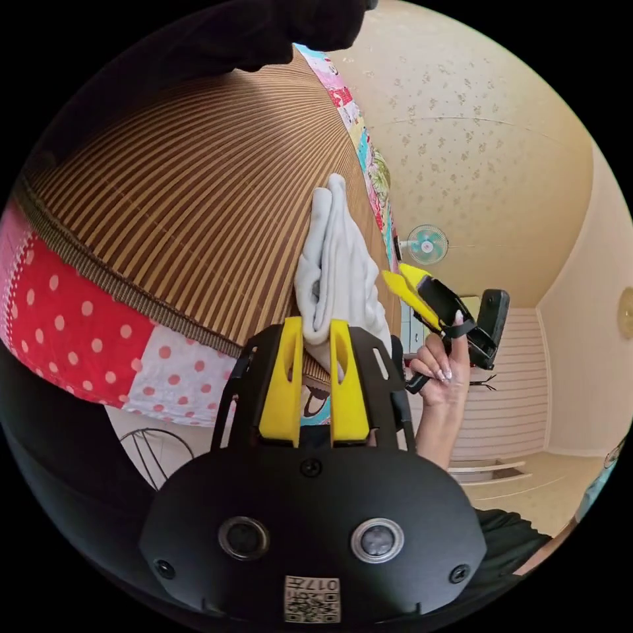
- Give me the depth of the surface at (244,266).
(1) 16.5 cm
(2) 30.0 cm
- 1
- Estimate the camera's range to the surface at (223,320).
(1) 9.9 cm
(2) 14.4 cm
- 2
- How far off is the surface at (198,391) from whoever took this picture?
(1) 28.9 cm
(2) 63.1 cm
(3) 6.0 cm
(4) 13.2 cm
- 4
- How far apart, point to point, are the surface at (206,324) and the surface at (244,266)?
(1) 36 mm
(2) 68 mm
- 2
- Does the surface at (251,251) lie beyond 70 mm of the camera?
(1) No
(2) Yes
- 2
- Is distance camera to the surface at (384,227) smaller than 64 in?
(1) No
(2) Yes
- 2
